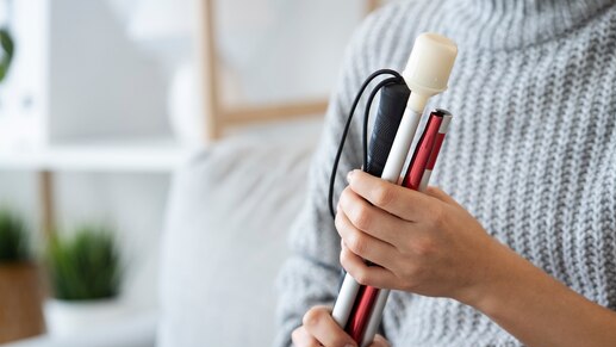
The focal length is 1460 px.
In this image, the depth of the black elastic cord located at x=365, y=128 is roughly eighty-three centimetres.
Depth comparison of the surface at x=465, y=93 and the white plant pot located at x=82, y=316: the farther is the white plant pot located at x=82, y=316.
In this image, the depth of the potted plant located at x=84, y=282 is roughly one hundred seventy-six centimetres.
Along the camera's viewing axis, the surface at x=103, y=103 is one hundred ninety-three centimetres out.
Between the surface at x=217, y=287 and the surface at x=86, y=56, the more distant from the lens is the surface at x=86, y=56.
